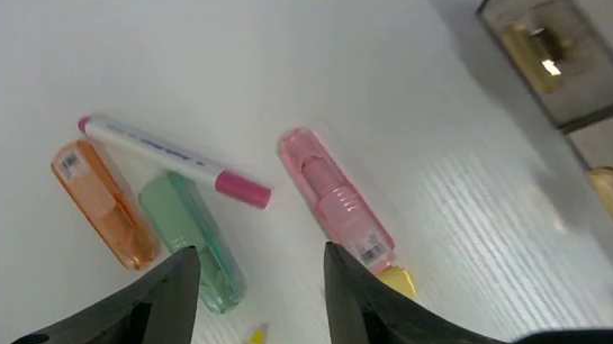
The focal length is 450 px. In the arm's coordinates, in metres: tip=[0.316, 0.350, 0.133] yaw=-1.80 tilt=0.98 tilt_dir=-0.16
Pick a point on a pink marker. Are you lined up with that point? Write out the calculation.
Pink marker: pixel (200, 170)
Where the gripper would land if lowered straight down: (287, 249)
Offset right in the picture ~ -0.047 m
Offset up in the picture ~ 0.044 m
Picture right, in the arm's axes = (cos(yaw), sin(yaw)) = (cos(-1.80), sin(-1.80)) = (-0.227, -0.974)
Picture up, in the arm's axes = (-sin(yaw), cos(yaw)) = (0.974, -0.227)
Move = offset right * picture right + offset up * picture up = -0.047 * (-0.227, -0.974) + 0.044 * (0.974, -0.227) = (0.054, 0.036) m
New position = tip + move = (0.316, 0.350) + (0.054, 0.036) = (0.370, 0.386) m
Distance to move = sqrt(0.054**2 + 0.036**2) = 0.065 m
Lined up (within 0.02 m)? 0.065 >= 0.02, so no
